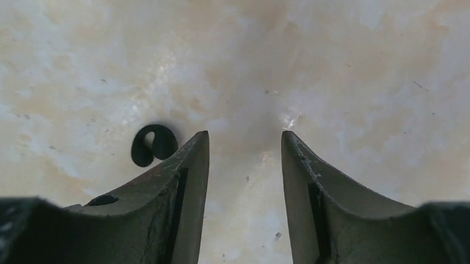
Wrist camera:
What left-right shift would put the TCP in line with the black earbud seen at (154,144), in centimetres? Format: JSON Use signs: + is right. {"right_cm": -5.3}
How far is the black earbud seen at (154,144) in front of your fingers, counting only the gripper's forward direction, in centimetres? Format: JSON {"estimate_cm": 1.4}
